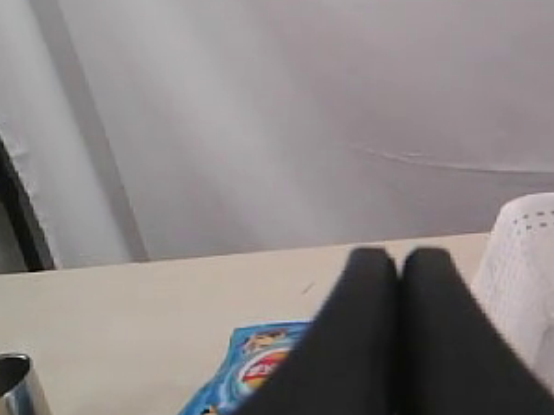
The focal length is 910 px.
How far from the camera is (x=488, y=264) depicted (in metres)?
0.527

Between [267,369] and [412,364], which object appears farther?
[267,369]

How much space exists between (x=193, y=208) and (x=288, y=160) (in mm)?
153

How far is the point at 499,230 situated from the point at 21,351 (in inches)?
17.48

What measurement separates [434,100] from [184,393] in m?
0.541

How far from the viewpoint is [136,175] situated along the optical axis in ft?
4.110

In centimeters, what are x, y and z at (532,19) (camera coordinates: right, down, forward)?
(28.9, -21.1, 99.8)

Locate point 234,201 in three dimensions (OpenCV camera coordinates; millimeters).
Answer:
(-56, -9, 1229)

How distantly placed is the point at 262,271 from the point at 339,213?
387mm

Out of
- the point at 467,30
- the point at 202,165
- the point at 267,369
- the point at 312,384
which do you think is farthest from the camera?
the point at 202,165

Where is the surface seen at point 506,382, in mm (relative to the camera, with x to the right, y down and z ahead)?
(21, 16, 84)

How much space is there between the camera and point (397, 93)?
3.577ft

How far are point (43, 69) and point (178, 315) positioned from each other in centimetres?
54.2

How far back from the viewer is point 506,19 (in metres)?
1.007

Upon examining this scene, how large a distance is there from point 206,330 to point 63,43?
60.1 cm

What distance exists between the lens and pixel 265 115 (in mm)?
1161

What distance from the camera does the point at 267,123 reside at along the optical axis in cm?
116.6

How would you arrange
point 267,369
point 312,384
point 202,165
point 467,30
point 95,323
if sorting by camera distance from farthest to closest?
point 202,165, point 467,30, point 95,323, point 267,369, point 312,384

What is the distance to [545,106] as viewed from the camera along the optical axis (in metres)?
1.038

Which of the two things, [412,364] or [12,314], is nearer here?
[412,364]

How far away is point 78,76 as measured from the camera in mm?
1233

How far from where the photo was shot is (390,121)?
1.110 meters

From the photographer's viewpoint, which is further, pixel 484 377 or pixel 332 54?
pixel 332 54
